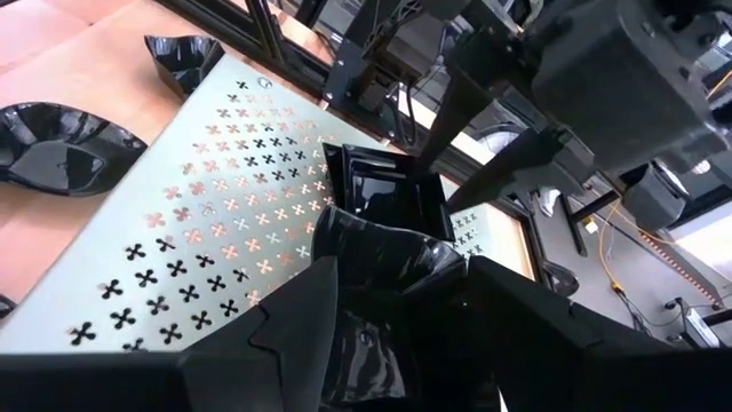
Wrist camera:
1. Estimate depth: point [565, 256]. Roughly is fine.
278 centimeters
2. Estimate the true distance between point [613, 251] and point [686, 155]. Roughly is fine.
387 centimeters
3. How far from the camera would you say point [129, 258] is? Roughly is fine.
14 centimeters
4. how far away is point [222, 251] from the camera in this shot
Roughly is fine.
16 centimeters
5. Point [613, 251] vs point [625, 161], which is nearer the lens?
Point [625, 161]
